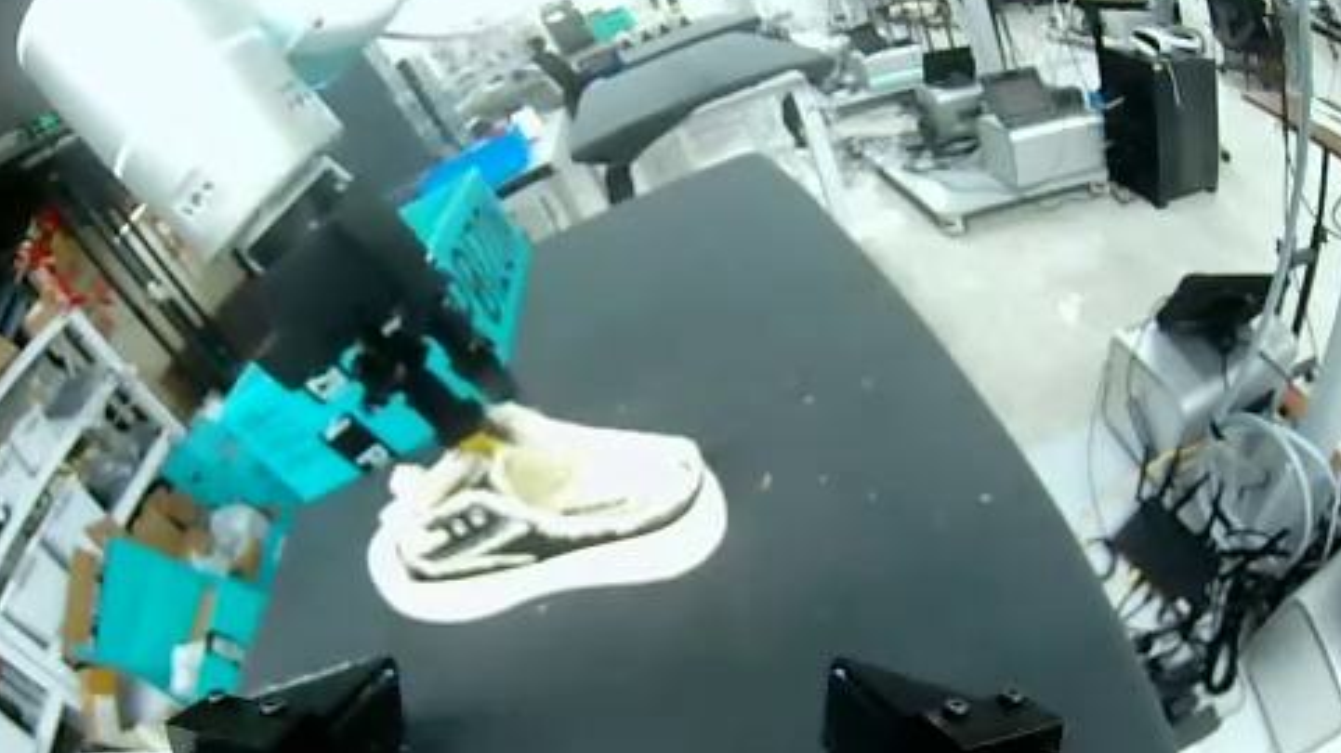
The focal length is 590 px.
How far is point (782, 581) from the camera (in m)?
0.309
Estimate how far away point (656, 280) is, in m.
0.602
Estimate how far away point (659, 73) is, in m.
1.623
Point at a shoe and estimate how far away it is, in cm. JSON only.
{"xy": [584, 492], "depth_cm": 36.4}
